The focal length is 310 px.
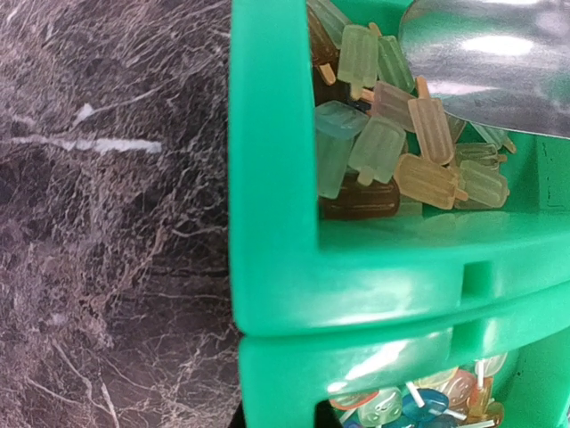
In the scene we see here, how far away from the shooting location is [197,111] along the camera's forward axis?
4.52 inches

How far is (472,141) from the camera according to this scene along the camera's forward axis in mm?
120

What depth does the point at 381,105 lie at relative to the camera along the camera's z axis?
0.107 m

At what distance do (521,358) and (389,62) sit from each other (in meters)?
0.173

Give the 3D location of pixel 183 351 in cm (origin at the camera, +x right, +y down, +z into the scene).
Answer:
(-4.2, 6.1, 12.4)

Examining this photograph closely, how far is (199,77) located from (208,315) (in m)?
0.099

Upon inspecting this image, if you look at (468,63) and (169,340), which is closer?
(468,63)

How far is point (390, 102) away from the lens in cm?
10.8

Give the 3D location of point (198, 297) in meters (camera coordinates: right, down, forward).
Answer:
(-0.033, 0.034, 0.122)

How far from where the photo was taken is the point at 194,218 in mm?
119

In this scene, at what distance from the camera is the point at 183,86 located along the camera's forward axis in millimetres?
113

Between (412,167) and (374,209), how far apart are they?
0.075ft

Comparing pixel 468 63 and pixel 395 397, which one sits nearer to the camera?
pixel 468 63

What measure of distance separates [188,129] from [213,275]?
5.9cm

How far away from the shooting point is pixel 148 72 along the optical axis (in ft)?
0.365

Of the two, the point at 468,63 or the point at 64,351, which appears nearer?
the point at 468,63

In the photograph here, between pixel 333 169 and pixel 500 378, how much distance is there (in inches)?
6.15

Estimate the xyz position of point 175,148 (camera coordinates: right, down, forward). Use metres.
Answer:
(-0.041, -0.027, 0.116)

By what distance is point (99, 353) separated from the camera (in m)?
0.122

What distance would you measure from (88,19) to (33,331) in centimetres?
16.0

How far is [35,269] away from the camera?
0.115 metres
